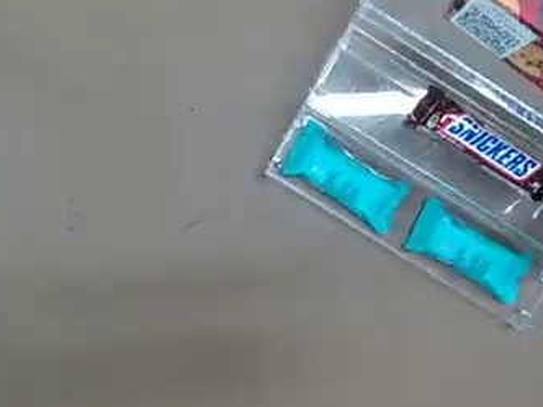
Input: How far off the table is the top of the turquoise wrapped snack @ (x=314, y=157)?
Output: 4.1 cm
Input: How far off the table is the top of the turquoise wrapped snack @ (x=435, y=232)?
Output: 4.3 cm
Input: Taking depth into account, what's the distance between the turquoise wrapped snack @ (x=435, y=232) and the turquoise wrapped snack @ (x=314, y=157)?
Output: 13.8 cm
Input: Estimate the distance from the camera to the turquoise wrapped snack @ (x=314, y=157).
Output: 60.5 cm
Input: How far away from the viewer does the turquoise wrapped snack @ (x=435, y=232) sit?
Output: 61.5 cm
